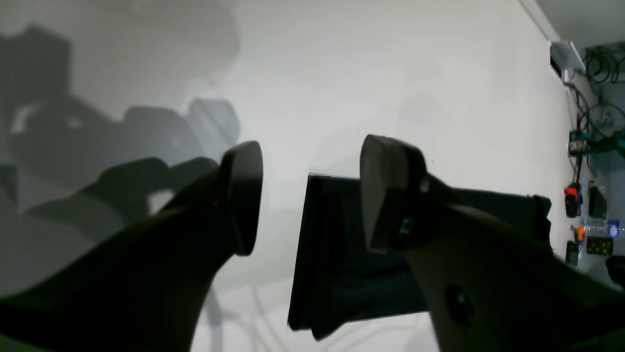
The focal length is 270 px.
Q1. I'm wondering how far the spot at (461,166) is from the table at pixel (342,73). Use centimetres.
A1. 28.2

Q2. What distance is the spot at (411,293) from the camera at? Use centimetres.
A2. 33.7

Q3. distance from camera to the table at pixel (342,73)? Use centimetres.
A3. 28.9

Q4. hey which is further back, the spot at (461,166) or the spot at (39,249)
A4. spot at (461,166)

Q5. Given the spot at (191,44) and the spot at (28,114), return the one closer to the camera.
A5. spot at (28,114)

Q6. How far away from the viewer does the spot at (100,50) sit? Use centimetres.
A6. 16.9

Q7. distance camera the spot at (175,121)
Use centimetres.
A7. 19.3

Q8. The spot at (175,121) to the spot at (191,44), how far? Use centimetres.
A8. 6.0

